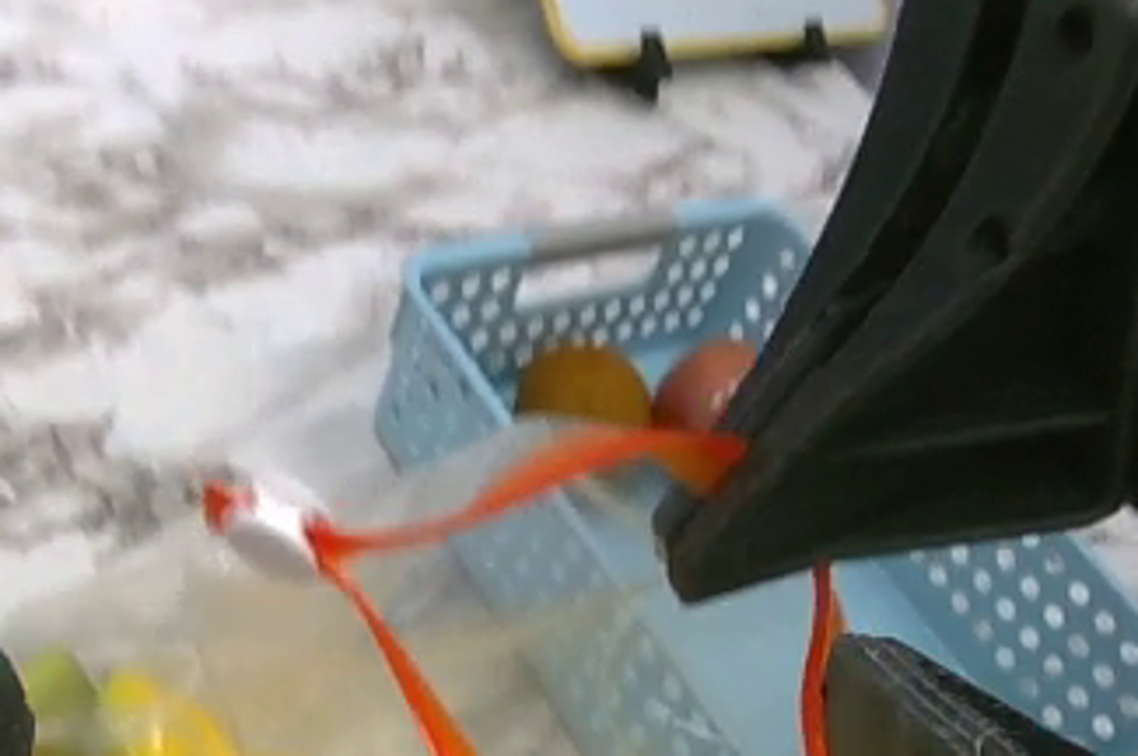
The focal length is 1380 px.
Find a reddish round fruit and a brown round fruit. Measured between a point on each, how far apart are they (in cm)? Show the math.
Reddish round fruit: at (705, 372), depth ≈ 57.5 cm
Brown round fruit: at (583, 383), depth ≈ 55.7 cm
Difference in the image plane ≈ 5.3 cm
Depth difference = 57.5 - 55.7 = 1.8 cm
Distance = √(difference in the image plane² + depth difference²) = √(5.3² + 1.8²) = 5.6 cm
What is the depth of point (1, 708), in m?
0.139
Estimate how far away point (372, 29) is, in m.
0.761
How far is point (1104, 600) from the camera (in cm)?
53.1
